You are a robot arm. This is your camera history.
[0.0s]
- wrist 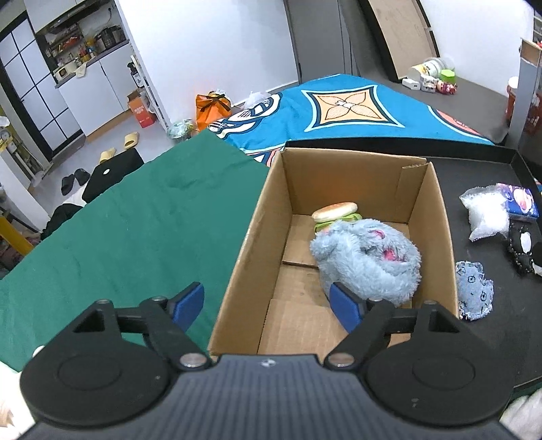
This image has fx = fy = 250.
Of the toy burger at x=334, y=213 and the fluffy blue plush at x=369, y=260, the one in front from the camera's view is the fluffy blue plush.
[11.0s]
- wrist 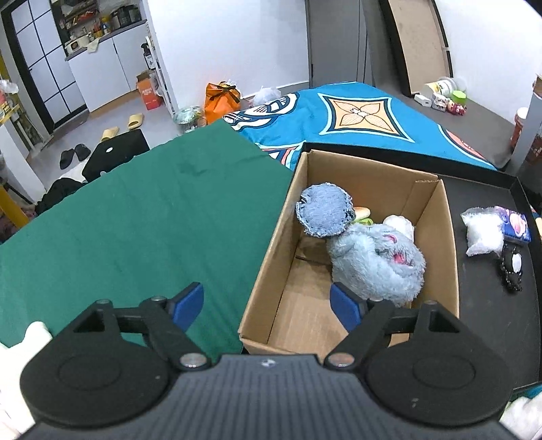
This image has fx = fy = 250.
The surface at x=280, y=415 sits 41mm from the camera.
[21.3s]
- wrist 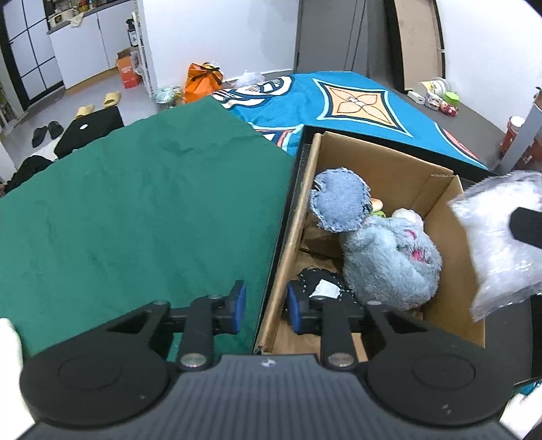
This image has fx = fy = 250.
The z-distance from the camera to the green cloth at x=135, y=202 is 293mm.
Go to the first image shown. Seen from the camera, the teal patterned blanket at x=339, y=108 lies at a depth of 445mm.
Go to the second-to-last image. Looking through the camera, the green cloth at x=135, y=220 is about 357mm away.
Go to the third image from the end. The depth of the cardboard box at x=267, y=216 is 207mm.
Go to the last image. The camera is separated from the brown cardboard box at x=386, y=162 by 212mm.
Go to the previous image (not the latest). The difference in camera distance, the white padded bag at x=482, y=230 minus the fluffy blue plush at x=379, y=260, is 33mm.
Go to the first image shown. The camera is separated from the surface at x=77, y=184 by 1453mm.
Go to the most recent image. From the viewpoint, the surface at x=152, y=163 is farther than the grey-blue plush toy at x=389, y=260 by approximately 166mm.
